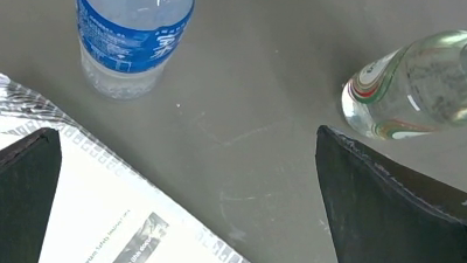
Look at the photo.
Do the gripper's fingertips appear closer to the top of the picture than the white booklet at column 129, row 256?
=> Yes.
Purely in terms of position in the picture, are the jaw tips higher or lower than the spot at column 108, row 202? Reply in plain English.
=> The jaw tips are higher in the picture.
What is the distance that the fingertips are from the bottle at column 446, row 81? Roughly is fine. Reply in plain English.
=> Straight-line range from the fingertips to the bottle at column 446, row 81: 21 centimeters.
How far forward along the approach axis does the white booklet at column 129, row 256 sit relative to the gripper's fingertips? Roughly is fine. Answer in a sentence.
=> Measured along the approach axis, the fingertips are short of the white booklet at column 129, row 256 by 3 centimeters.
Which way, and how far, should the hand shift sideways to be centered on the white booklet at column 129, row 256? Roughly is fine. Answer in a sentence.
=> The horizontal offset in the image from the tool tip to the white booklet at column 129, row 256 is 4 centimeters to the left.
